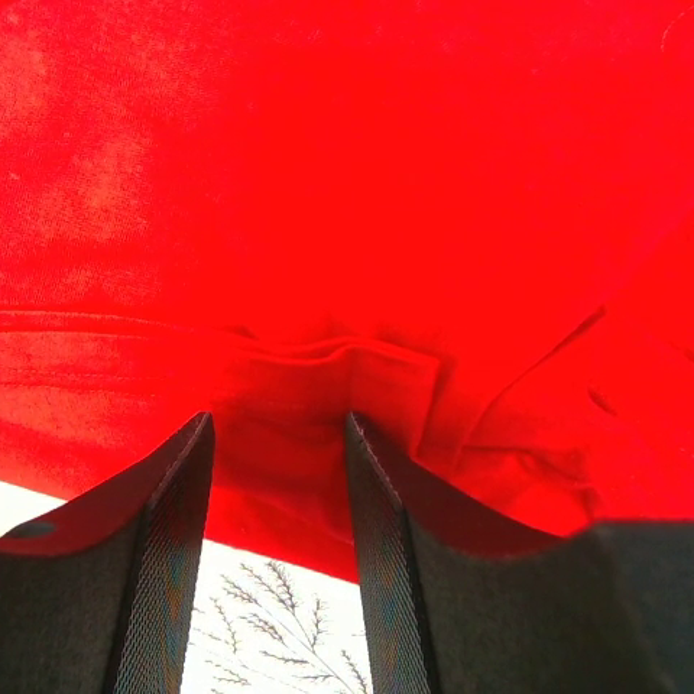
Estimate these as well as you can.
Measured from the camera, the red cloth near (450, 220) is 12.5 cm away.
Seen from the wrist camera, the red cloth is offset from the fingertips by 3.8 cm right.
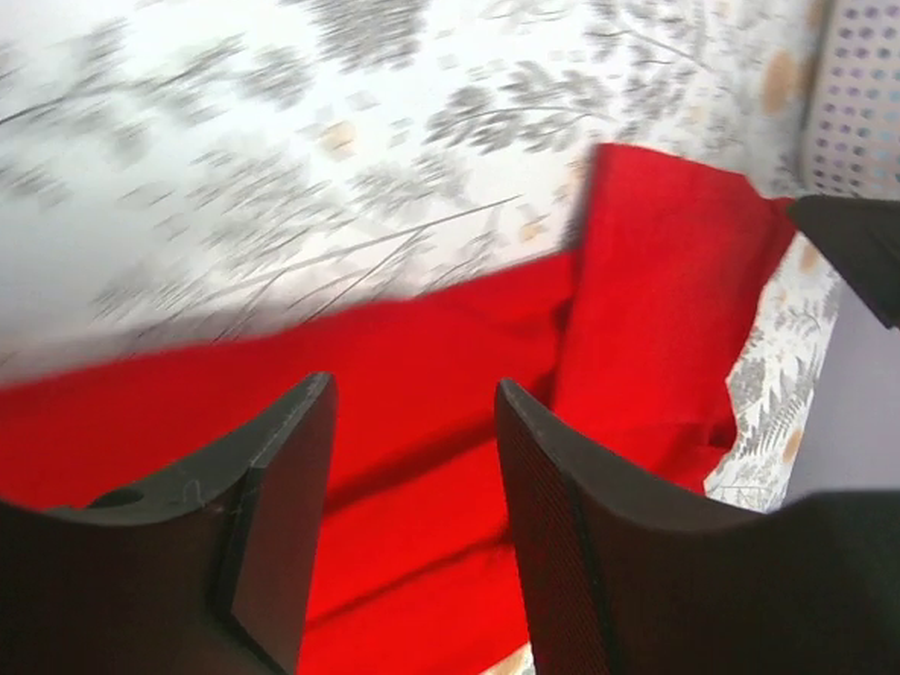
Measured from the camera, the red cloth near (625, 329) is 31.0 cm away.
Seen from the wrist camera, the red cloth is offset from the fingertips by 11.0 cm right.
